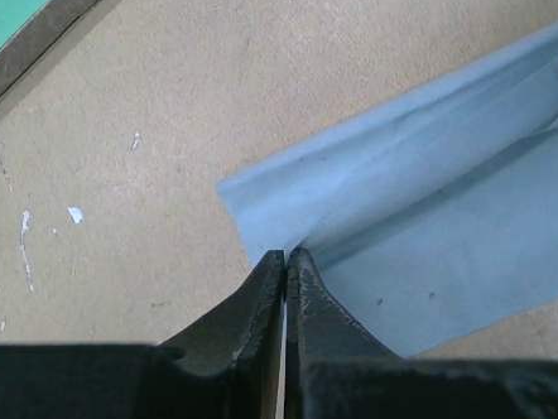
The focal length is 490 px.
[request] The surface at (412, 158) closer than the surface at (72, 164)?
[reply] Yes.
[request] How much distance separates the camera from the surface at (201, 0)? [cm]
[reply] About 17.5 cm.
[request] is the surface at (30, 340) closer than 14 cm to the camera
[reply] No.
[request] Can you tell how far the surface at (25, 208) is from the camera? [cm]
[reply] About 19.5 cm.
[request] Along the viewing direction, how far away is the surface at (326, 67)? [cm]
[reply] About 16.5 cm.
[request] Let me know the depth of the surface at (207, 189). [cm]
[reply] About 17.7 cm.
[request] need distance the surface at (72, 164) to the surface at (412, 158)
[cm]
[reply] About 12.5 cm.
